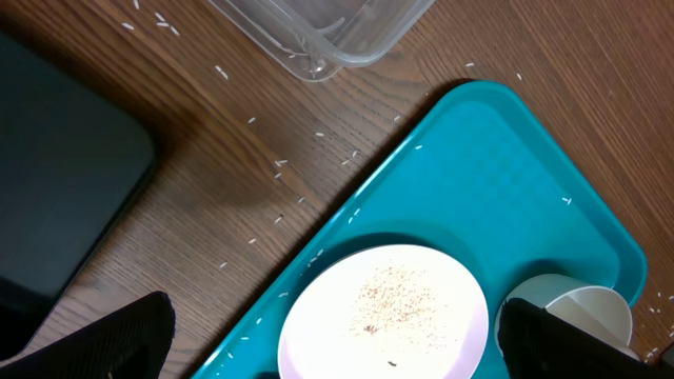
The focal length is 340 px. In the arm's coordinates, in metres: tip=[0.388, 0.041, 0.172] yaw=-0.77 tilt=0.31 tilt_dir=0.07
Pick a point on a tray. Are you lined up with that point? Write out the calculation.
Tray: pixel (478, 193)
Spot straight below the gripper: (288, 183)
Gap right in the image: about 0.162 m
Gap up in the image: about -0.012 m
Image right, in the arm's axes = (cos(yaw), sin(yaw)) = (cos(-0.77), sin(-0.77)) = (0.718, -0.696)
Image up, in the arm's axes = (-sin(yaw), cos(yaw)) = (0.696, 0.718)
Move = gap right * image right + gap up * image up = 0.162 * (0.718, -0.696) + (-0.012) * (0.696, 0.718) = (0.108, -0.121) m
Goal = tip + move = (0.388, 0.041) + (0.108, -0.121) = (0.496, -0.080) m
Distance to move = sqrt(0.108^2 + (-0.121)^2) = 0.162 m
Lined up (within 0.02 m)? 0.162 >= 0.02, so no
